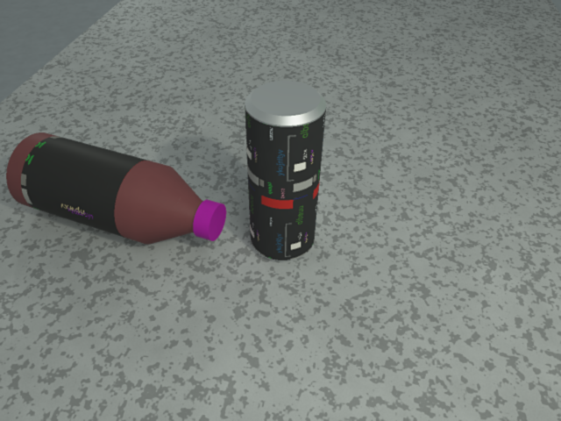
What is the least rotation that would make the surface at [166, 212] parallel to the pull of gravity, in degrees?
33
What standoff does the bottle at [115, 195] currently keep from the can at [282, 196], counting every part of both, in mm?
18
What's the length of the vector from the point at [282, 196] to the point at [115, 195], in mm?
126
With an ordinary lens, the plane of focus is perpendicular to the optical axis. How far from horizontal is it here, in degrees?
47
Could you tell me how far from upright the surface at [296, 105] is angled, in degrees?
90
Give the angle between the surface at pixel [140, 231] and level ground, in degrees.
88
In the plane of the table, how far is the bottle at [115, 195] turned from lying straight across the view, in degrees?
21
